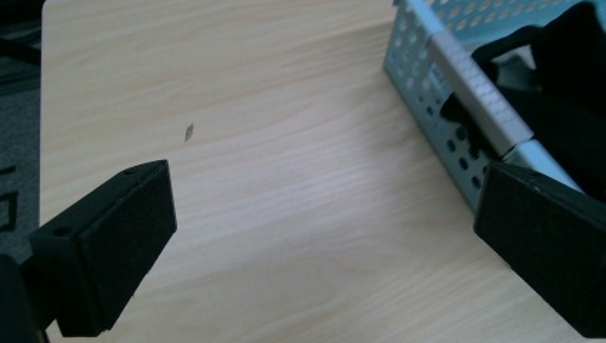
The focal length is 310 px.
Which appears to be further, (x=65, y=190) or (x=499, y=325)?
(x=65, y=190)

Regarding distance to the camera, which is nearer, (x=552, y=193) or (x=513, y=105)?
(x=552, y=193)

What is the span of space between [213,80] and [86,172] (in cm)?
12.2

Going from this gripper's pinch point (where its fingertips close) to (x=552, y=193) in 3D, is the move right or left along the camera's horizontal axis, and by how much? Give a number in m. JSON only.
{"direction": "right", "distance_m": 0.047}

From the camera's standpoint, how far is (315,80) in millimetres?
271

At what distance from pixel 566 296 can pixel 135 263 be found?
9.6 cm

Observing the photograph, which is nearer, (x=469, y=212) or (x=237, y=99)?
(x=469, y=212)

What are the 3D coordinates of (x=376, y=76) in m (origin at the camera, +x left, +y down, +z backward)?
(-0.065, -0.084, -0.274)

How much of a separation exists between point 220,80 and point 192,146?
0.223 feet

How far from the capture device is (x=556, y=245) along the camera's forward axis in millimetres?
68

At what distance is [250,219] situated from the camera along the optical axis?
8.47 inches

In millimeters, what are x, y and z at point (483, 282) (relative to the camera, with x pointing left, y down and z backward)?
(-117, 72, -199)

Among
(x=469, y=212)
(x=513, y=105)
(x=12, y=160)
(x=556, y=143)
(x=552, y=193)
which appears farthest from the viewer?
(x=12, y=160)

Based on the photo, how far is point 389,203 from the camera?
0.728 ft

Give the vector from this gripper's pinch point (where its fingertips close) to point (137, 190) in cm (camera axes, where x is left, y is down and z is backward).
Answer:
(5.0, 0.3, 3.7)

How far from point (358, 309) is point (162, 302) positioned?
0.398 feet

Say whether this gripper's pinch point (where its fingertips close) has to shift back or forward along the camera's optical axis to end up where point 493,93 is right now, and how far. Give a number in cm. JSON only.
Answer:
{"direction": "forward", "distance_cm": 4.8}

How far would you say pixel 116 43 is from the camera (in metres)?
0.288

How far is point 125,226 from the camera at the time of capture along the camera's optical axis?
0.069m

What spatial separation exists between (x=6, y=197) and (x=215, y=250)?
105.0 centimetres

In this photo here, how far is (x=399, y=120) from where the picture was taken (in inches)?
9.99

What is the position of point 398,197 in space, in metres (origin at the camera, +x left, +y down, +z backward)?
(-0.068, 0.019, -0.224)

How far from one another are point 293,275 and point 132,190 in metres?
0.145

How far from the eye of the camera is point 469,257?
0.206 metres

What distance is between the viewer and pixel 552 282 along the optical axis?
0.069m

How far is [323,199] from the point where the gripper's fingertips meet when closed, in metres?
0.112

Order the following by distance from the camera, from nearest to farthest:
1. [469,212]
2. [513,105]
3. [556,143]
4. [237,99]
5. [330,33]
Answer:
[556,143]
[513,105]
[469,212]
[237,99]
[330,33]
